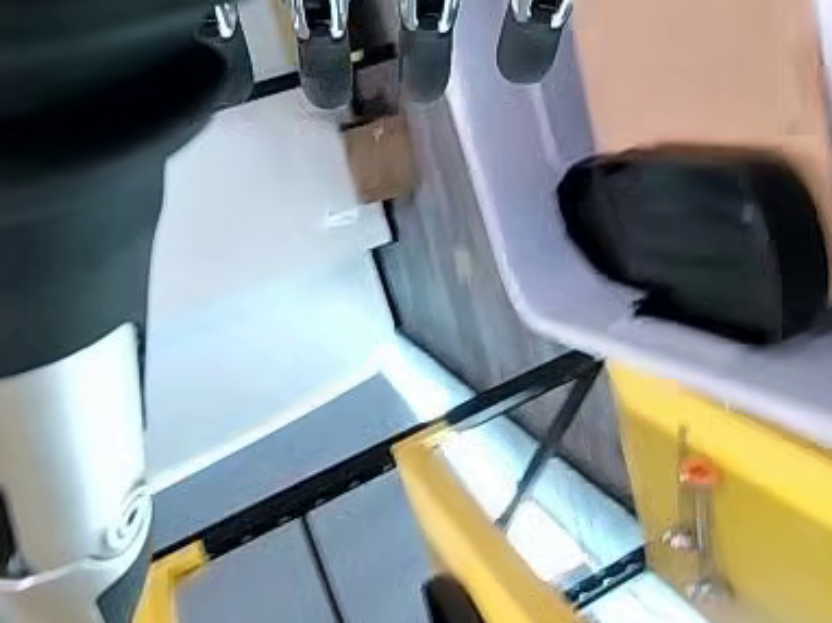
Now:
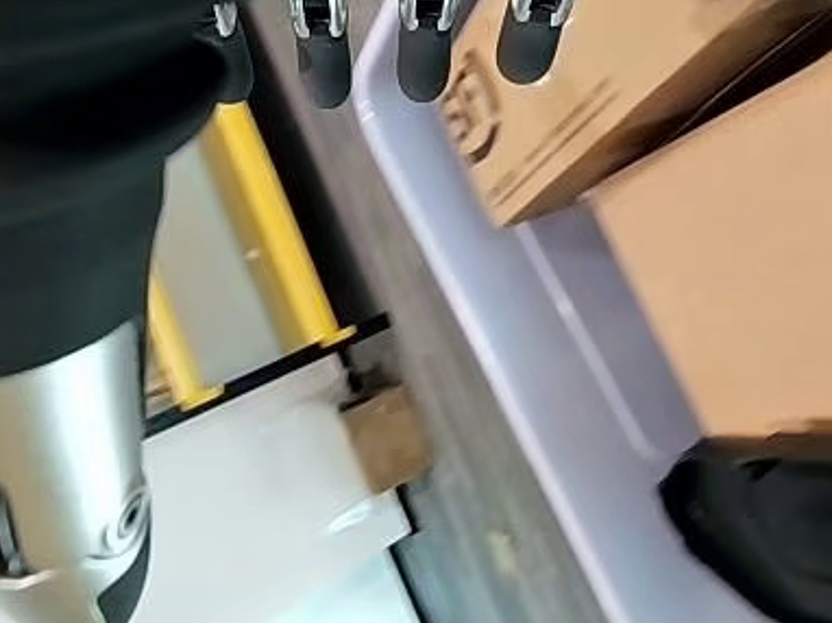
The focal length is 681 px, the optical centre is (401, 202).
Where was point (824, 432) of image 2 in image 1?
[661, 149]
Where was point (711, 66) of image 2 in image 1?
out of view
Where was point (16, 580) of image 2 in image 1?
on the gripper
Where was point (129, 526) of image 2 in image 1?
on the gripper
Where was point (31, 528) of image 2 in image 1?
on the gripper
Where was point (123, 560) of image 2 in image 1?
on the gripper
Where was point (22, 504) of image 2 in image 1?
on the gripper
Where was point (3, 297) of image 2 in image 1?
on the gripper
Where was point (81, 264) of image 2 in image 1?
on the gripper
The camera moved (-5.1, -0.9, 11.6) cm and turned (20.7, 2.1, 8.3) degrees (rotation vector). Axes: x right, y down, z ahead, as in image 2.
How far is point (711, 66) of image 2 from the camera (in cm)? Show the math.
Same point in image 1: out of view, so can't triangulate
Depth ≈ 34.9 cm
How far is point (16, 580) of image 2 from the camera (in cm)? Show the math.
Same point in image 1: it moves with the camera, so can't triangulate
Depth ≈ 7.5 cm
